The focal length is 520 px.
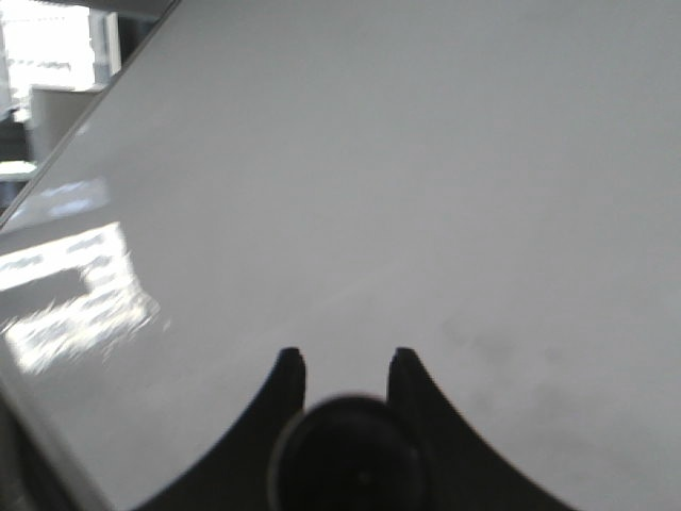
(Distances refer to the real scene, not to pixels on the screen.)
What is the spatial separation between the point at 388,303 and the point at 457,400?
0.083m

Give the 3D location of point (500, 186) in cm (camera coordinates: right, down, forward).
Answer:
(10.7, -4.0, 35.9)

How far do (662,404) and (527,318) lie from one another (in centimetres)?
7.9

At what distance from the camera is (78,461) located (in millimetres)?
439

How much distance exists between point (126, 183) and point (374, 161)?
373mm

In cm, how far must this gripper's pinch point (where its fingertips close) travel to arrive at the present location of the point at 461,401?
21.2

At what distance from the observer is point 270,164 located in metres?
0.515

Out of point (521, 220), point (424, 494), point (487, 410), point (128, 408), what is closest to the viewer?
point (424, 494)

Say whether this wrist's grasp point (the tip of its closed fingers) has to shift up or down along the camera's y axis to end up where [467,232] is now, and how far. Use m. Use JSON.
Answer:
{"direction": "up", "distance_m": 0.040}

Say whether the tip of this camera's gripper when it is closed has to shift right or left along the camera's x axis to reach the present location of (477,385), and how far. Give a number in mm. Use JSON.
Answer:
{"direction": "right", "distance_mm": 77}

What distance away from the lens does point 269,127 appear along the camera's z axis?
1.795 feet

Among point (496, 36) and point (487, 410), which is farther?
point (496, 36)

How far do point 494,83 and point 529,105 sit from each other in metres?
0.041

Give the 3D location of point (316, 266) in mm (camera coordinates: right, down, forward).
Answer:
(-23, 18, 418)

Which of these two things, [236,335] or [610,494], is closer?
[610,494]

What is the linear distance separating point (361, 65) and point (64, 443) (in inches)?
17.29

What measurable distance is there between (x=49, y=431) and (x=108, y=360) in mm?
78

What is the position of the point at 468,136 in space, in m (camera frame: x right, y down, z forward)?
(0.094, -0.081, 0.395)

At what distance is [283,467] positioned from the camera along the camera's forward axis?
0.070 metres

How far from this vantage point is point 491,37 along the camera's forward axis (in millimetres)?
432

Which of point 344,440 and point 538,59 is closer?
point 344,440

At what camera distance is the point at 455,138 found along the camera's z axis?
1.313 feet

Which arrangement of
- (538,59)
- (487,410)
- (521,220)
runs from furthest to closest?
(538,59)
(521,220)
(487,410)

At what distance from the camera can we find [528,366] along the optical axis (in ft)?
0.976

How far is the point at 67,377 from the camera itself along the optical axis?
20.01 inches

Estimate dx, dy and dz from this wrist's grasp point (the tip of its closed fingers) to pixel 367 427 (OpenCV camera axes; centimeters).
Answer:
(0.3, -0.3, -3.4)

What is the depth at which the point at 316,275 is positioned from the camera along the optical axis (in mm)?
413
